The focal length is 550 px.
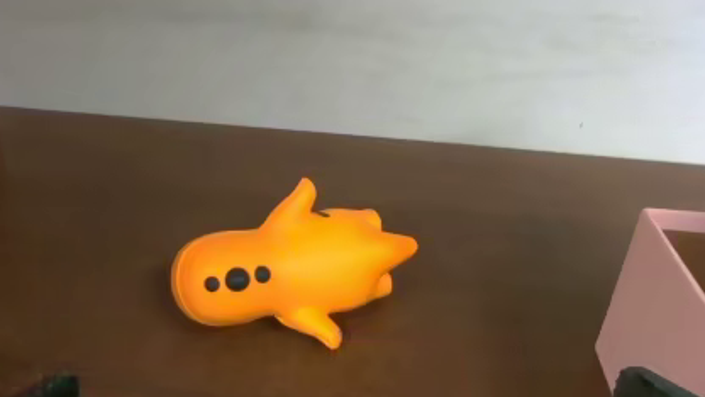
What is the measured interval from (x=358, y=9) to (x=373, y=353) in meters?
0.368

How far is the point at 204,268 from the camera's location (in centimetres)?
31.5

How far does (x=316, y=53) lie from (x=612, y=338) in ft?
1.342

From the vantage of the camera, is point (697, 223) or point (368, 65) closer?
point (697, 223)

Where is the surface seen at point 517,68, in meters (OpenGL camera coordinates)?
(0.170, 0.134, -0.567)

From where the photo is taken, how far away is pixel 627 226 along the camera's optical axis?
0.473 meters

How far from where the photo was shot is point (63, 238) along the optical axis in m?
0.433

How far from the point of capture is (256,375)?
12.37 inches

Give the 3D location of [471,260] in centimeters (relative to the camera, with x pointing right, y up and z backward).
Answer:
(9.1, -4.7, -42.0)

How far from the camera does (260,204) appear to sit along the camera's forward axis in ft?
1.601

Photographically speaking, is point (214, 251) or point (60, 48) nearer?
point (214, 251)

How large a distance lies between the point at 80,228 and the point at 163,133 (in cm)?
20.2

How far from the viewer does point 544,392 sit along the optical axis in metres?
0.309

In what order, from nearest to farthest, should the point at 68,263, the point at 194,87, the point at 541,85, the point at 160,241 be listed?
the point at 68,263
the point at 160,241
the point at 541,85
the point at 194,87

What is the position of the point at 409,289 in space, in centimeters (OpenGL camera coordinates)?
(4.0, -6.4, -38.8)

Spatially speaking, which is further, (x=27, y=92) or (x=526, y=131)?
(x=27, y=92)

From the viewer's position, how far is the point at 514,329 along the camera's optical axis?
354 millimetres

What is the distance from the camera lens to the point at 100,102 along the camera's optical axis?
662mm

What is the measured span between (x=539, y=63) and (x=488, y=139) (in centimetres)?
9.6

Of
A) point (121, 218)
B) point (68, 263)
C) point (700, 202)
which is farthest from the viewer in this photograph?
point (700, 202)

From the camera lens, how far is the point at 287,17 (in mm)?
578

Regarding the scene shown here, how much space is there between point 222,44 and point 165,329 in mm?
361

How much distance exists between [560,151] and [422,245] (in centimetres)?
25.6
